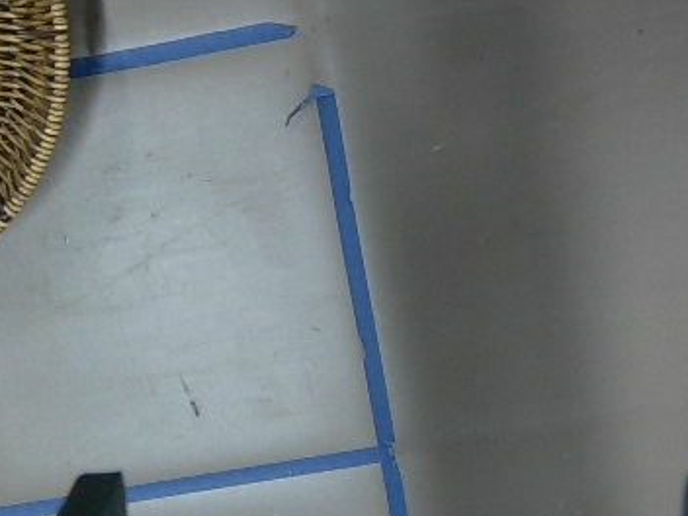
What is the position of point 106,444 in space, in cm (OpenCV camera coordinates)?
(-13.1, 10.3, 50.3)

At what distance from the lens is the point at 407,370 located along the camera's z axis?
495mm

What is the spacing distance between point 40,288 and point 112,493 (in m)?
0.361

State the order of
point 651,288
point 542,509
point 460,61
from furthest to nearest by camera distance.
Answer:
point 542,509, point 651,288, point 460,61

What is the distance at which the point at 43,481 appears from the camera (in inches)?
20.02

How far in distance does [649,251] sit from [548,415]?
0.342ft

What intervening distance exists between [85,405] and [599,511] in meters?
0.291

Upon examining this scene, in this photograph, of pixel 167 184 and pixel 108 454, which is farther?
pixel 108 454

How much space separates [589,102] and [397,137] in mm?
98

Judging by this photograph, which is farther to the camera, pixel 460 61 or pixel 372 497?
pixel 372 497

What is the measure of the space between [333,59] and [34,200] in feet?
0.566

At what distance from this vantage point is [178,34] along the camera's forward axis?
1.466ft

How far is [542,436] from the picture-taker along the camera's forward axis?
50.6 centimetres

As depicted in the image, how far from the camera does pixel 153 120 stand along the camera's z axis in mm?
458

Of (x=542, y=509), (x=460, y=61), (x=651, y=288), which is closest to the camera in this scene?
(x=460, y=61)

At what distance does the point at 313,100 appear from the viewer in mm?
456

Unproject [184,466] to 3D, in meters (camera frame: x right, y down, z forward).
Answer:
(-0.089, 0.115, 0.507)

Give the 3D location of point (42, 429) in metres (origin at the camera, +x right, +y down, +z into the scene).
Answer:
(-0.167, 0.094, 0.500)

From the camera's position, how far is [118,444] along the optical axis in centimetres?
50.3

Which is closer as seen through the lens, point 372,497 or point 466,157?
point 466,157

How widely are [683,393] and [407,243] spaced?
0.563 ft

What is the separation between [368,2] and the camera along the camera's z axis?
0.445 metres

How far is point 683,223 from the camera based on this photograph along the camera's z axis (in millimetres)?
476
